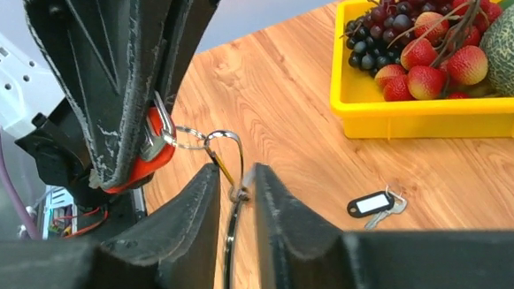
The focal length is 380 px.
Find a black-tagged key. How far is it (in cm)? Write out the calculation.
Position in the image: (375, 203)
Edges: (348, 210), (393, 198)
Apparent size = √((393 - 348)² + (210 - 198)²) = 47 px
Actual size ≈ 4.7 cm
Depth = focal length · actual size / apparent size = 380 · 4.7 / 47 = 38.0 cm
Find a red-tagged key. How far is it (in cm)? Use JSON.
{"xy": [157, 153], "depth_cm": 13.4}
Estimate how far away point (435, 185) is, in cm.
39.1
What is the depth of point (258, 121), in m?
0.521
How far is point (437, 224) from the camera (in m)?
0.360
